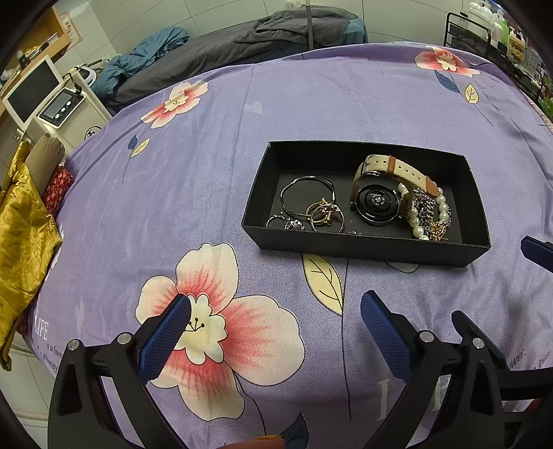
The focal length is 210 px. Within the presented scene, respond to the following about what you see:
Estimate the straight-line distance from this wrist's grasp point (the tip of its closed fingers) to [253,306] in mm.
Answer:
47

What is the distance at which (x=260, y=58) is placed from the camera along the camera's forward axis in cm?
55.6

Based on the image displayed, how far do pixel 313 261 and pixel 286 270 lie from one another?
2.4cm

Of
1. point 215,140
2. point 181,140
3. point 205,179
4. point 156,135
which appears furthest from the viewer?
point 156,135

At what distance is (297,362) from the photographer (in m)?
0.138

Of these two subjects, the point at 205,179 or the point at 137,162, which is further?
the point at 137,162

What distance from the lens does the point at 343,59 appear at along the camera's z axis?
1.001ft

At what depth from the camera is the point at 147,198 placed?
252 millimetres

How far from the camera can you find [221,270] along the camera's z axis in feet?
0.610

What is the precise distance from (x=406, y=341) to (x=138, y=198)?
1.083 ft

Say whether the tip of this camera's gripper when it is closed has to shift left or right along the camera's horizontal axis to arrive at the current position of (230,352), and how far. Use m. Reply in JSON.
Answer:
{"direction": "left", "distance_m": 0.037}

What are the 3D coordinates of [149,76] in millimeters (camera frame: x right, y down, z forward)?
(-669, -826, 739)

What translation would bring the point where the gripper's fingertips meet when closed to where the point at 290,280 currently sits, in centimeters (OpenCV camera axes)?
(1.2, 0.5, 4.1)

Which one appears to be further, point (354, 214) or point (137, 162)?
point (137, 162)

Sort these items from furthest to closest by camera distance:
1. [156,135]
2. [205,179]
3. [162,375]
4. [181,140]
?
[156,135]
[181,140]
[205,179]
[162,375]

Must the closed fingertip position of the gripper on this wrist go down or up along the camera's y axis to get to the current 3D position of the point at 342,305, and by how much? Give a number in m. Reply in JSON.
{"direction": "down", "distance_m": 0.022}

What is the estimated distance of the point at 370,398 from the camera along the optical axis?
111 millimetres

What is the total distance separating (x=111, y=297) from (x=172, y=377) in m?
0.130

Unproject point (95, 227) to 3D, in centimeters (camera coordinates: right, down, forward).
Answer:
(-29.6, -0.8, 25.4)

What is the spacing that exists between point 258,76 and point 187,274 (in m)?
0.384

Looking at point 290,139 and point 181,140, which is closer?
point 290,139

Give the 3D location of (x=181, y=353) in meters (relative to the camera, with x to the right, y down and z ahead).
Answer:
(-0.084, 0.107, 0.152)

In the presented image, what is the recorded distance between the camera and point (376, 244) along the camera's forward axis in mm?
135

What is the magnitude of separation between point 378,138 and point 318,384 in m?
0.255

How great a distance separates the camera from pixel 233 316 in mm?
163

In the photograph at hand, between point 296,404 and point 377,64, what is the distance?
1.688 feet

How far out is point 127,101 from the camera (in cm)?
86.0
